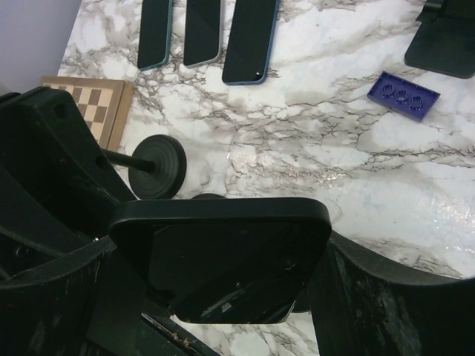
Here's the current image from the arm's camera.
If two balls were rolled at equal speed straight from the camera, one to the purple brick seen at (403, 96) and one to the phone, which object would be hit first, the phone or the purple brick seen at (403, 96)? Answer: the phone
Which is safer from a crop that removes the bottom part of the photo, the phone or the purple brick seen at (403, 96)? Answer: the purple brick
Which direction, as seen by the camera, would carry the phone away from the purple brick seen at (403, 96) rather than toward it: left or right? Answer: left
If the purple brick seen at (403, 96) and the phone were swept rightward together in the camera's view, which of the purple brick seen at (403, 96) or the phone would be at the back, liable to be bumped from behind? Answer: the phone
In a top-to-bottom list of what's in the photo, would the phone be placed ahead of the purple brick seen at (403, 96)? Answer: no
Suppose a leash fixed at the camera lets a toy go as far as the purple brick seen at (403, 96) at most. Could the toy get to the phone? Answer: yes
